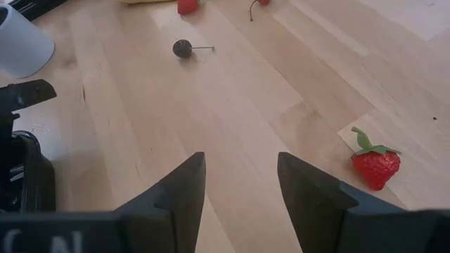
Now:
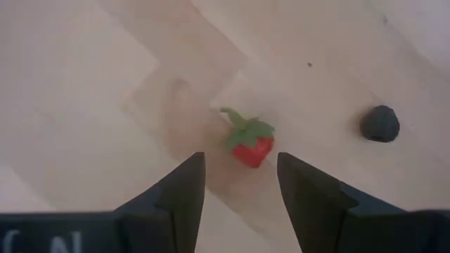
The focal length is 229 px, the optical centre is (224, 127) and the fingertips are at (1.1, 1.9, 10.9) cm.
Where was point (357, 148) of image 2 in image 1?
out of view
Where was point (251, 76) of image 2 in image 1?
[377, 119]
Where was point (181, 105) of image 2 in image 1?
[314, 130]
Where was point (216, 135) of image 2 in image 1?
[341, 158]
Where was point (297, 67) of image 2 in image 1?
[422, 119]
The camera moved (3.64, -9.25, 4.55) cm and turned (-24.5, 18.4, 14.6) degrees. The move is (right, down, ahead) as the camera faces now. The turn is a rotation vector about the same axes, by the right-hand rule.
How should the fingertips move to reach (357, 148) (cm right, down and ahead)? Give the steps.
In image 1: out of view, so can't triangulate
Estimated depth ≈ 17.9 cm
Right of the camera ≈ 10.6 cm
Down from the camera ≈ 1.7 cm
From the fingertips = (right, down, depth) − fingertips = (10.6, 1.7, 17.9) − (1.1, 1.9, 10.9) = (9.5, -0.2, 7.0) cm
Between the fingers? no
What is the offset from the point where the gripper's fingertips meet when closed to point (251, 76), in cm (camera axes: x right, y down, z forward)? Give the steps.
In image 1: (377, 119)
Lens distortion: small
Without the rotation = (377, 119) rotated by (24.5, -18.4, -14.6) degrees = (281, -8)
Parallax in y = -8 − 76 = -84 px
Pixels from centre = -8 − 127 = -135 px
Depth = (focal length × move down − pixels from centre × move ahead) / parallax = (229 × (-9.25) − (-135) × 4.55) / (-84) = (-2118.25 − (-614.25)) / (-84) = -1504 / (-84) = 17.9 cm
Right of the camera = (x − centre x) × depth / focal length = (251 − 224) × 17.9 / 229 = 2.1 cm
Down from the camera = (y − centre y) × depth / focal length = (76 − 127) × 17.9 / 229 = -4.0 cm
From the fingertips = (right, down, depth) − fingertips = (2.1, -4.0, 17.9) − (1.1, 1.9, 10.9) = (1.0, -5.9, 7.0) cm
Between the fingers? no
